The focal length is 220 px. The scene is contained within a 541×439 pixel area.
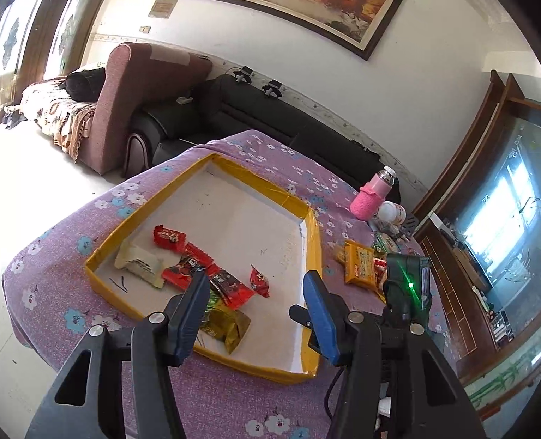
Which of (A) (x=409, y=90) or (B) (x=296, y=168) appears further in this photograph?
(A) (x=409, y=90)

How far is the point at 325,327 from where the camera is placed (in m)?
0.077

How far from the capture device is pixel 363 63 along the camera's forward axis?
1351 millimetres

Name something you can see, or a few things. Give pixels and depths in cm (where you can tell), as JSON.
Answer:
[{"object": "mauve armchair", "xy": [133, 93], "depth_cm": 94.1}, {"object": "white jar", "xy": [392, 212], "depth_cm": 73.1}, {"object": "wooden cabinet", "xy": [449, 286]}, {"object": "orange biscuit pack", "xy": [358, 269], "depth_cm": 38.2}, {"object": "black sofa", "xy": [253, 107], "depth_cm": 147.8}, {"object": "knitted sleeve", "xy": [370, 196], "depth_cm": 60.3}]

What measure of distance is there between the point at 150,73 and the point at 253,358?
144.6cm

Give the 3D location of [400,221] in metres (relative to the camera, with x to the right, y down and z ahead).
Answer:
(0.515, 0.010, 0.752)

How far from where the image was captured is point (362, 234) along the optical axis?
0.559 m

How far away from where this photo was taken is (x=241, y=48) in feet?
4.730

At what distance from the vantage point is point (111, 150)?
1.088 m

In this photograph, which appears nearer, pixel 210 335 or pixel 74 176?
pixel 210 335

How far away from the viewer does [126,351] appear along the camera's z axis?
5.4 centimetres

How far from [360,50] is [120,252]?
201.9cm

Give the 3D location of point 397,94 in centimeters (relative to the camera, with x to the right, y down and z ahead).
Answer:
(111.9, -107.1, 142.3)

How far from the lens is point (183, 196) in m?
0.304

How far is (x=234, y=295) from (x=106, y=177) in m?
1.490

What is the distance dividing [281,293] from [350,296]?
15.2 centimetres

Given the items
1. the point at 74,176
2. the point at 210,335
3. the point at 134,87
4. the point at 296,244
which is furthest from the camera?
the point at 74,176

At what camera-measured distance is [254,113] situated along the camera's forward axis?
1.495 metres
